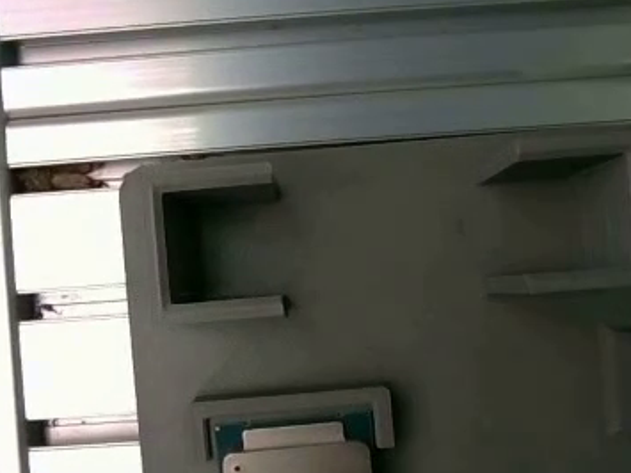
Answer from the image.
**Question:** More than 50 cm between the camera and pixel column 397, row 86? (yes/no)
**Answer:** no

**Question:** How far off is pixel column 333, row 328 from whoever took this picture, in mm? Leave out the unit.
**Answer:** 213

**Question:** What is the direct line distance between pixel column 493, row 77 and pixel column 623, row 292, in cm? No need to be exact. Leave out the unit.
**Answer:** 8

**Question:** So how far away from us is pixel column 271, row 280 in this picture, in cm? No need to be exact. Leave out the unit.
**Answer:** 21

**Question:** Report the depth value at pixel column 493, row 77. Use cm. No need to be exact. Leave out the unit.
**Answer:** 23

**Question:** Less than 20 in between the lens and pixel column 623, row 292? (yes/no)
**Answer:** yes

